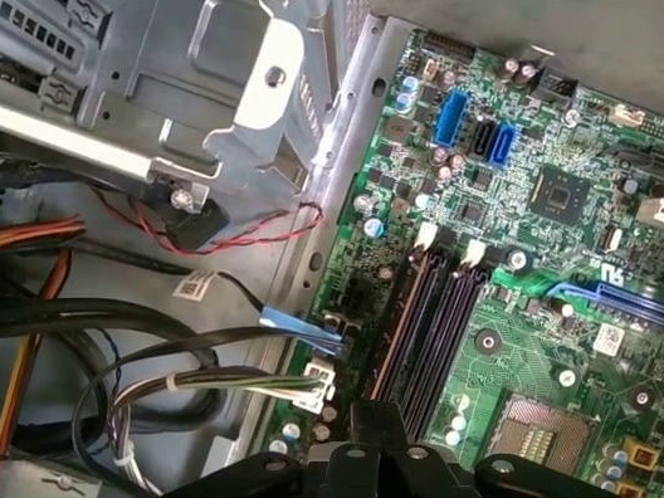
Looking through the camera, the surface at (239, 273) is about 23.6 centimetres away.
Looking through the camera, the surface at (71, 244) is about 22.3 centimetres away.
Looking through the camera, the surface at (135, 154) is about 9.0 centimetres away.
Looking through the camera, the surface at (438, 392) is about 21.6 centimetres away.
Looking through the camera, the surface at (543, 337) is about 22.1 centimetres away.
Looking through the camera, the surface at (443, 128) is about 21.5 centimetres away.
